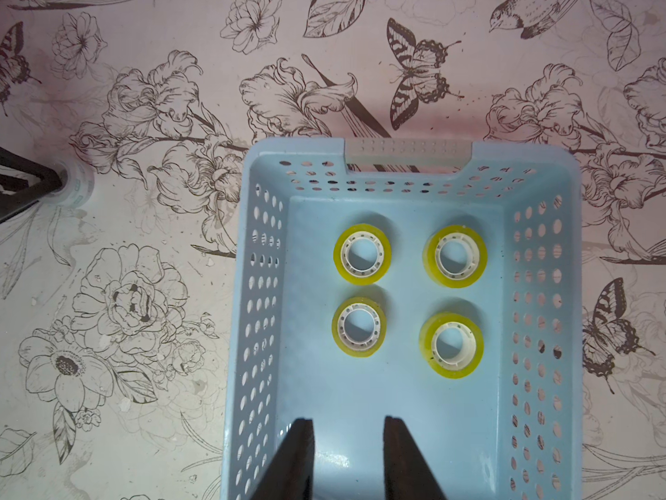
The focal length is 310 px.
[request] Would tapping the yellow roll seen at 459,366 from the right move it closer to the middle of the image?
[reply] Yes.
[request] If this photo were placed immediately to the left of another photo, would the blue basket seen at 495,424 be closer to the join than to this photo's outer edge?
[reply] Yes.
